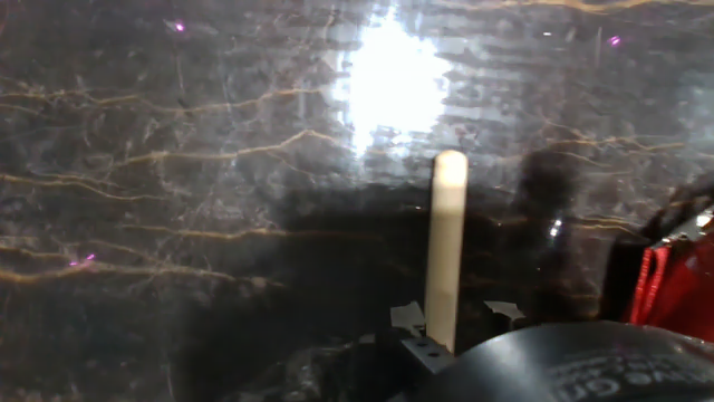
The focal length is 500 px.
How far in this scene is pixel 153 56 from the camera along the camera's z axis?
9.21 inches

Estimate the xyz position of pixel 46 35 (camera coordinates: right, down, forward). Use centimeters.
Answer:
(-14.6, -7.7, 23.2)

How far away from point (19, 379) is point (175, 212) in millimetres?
114

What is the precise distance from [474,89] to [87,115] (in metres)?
0.181

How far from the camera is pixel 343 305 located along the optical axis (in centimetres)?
24.7

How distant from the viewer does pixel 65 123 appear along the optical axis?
0.236 metres

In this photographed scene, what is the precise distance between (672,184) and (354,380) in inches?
7.14

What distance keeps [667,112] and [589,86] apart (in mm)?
40

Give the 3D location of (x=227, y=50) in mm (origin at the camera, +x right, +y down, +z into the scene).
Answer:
(-64, -71, 234)

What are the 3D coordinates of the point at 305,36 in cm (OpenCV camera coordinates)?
(-2.7, -7.8, 23.4)

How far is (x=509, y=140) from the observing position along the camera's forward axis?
241 mm

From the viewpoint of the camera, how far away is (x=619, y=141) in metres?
0.242

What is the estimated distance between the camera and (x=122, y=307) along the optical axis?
0.245 m

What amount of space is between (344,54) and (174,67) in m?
0.079

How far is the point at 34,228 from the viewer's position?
0.789ft

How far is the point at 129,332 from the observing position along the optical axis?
0.246 m

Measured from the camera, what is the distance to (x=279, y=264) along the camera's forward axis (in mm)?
245

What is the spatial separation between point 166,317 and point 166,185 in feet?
0.210
